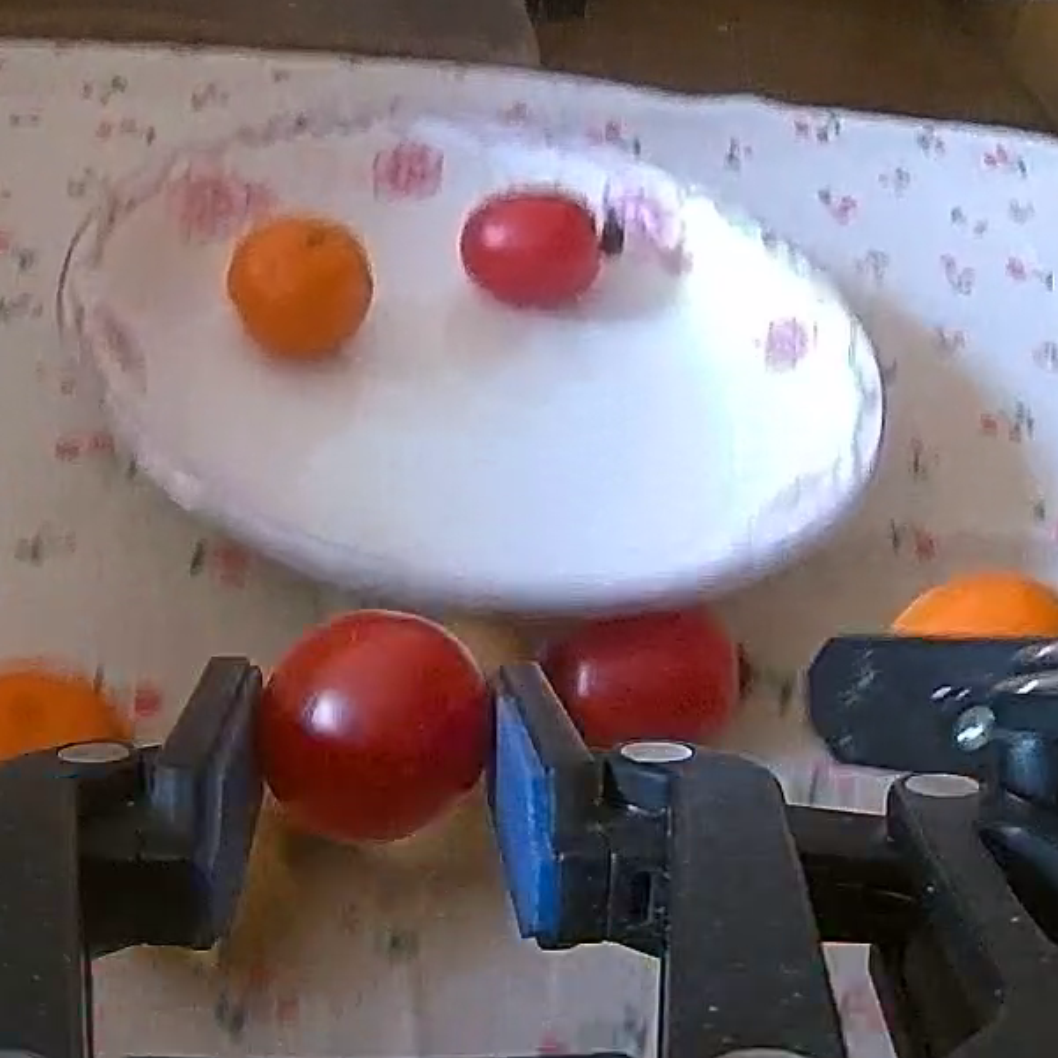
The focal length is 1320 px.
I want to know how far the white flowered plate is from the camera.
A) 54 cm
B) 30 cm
B
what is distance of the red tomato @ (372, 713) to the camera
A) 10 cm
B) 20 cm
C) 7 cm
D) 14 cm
D
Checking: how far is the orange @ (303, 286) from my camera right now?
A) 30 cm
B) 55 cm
A
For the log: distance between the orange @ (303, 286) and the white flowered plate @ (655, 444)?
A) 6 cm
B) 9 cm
B
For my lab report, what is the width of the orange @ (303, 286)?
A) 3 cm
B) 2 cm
A
